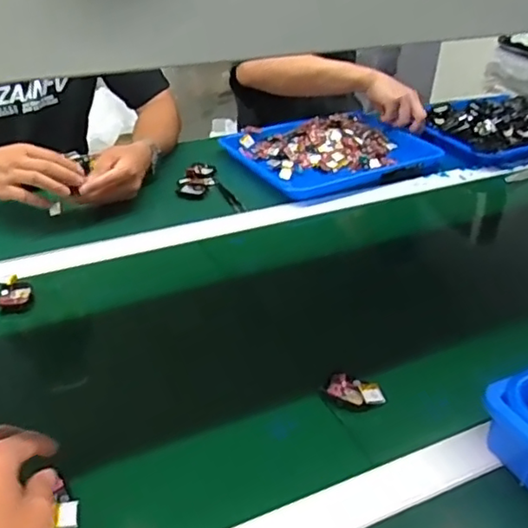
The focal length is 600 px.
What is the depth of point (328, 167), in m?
1.023
